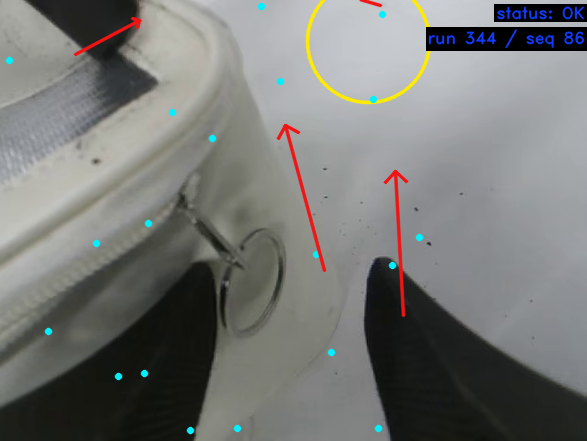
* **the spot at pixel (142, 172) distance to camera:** 81 millimeters
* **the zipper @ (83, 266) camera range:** 80 millimeters
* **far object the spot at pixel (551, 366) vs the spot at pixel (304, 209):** the spot at pixel (304, 209)
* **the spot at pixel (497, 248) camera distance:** 199 millimeters
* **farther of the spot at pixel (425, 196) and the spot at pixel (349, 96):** the spot at pixel (349, 96)
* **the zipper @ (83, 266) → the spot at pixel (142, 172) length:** 20 millimeters
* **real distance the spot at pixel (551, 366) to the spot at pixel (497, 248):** 51 millimeters
